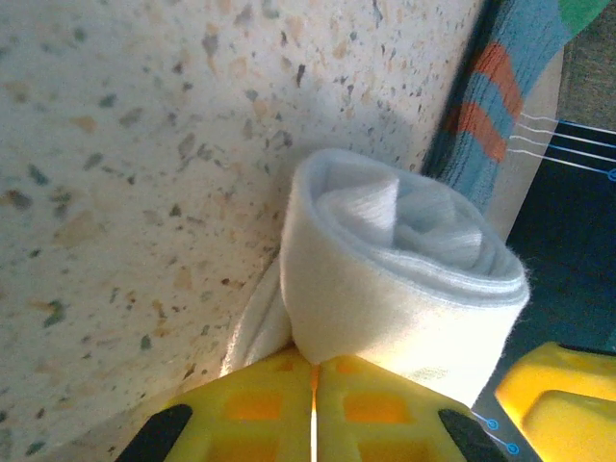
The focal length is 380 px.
- Judging by the image, how wide do you think the partly white fabric sock at (398, 278) is?
- approximately 4.7 centimetres
